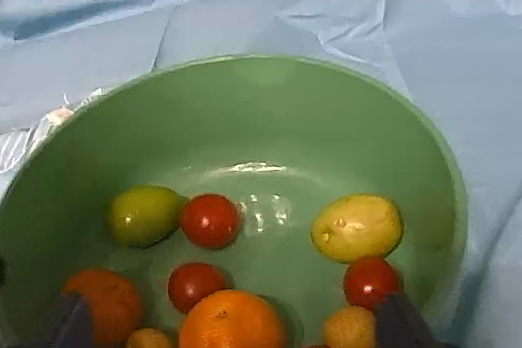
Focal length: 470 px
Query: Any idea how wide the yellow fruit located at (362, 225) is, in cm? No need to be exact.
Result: Approximately 3 cm.
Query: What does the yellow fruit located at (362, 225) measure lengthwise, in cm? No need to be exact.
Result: I'd say 5 cm.
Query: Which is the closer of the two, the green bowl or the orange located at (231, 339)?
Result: The orange is the nearer one.
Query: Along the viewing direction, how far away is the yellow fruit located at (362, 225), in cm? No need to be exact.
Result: Close to 22 cm.
